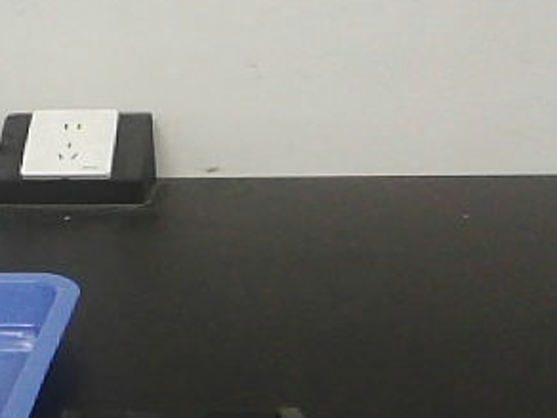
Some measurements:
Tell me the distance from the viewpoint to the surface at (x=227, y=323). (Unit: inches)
24.2 in or so.
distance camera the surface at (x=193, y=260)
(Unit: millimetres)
Looks like 724 mm.
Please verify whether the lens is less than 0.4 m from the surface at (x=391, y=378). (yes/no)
No.
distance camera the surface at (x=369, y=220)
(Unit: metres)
It's roughly 0.812 m from the lens.
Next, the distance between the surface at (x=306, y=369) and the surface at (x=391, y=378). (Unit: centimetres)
Around 4.9 cm.
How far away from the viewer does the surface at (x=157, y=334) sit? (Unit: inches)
Estimated at 23.5 in.
